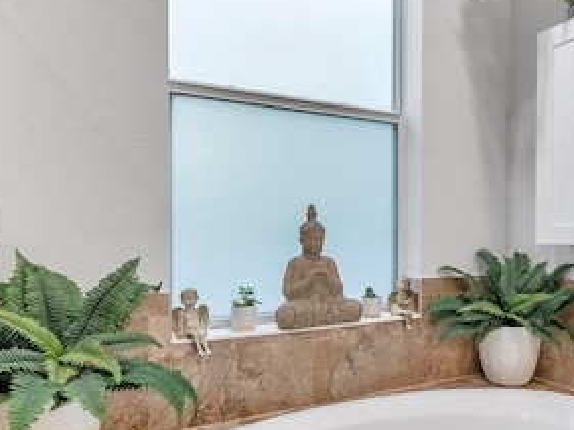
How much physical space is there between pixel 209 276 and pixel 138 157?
1.60ft

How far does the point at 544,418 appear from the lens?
61.9 inches

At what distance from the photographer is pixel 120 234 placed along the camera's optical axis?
1.73 m

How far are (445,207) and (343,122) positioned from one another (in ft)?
1.78

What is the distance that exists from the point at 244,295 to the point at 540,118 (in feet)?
4.21

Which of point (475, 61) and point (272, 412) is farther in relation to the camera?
point (475, 61)

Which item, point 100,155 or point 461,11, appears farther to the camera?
point 461,11

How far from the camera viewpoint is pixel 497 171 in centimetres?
224

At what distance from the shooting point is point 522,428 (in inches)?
62.8

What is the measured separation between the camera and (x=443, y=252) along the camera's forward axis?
2.13 m

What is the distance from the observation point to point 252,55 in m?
2.07

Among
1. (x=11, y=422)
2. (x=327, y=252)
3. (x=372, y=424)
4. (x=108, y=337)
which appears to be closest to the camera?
(x=11, y=422)

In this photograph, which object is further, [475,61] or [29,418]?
[475,61]

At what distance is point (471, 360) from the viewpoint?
212cm

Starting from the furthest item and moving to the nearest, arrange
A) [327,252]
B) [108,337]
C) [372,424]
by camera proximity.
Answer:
[327,252]
[372,424]
[108,337]

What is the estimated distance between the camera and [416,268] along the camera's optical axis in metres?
2.11

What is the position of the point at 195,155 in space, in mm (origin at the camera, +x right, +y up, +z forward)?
(-291, 202, 1968)

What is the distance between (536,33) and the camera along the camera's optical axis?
213 centimetres

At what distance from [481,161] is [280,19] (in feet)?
3.28

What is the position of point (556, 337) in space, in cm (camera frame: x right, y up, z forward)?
(106, -48, 190)

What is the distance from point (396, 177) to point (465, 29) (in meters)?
0.70

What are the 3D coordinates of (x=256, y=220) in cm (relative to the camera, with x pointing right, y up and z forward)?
(-9, -2, 204)

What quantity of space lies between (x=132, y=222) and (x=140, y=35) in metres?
0.57
